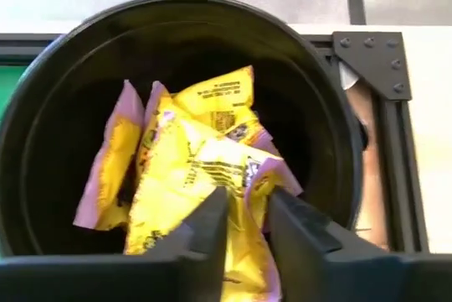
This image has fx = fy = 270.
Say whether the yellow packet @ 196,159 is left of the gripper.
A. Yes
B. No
A. Yes
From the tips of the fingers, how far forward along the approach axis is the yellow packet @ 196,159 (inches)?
0.6 in
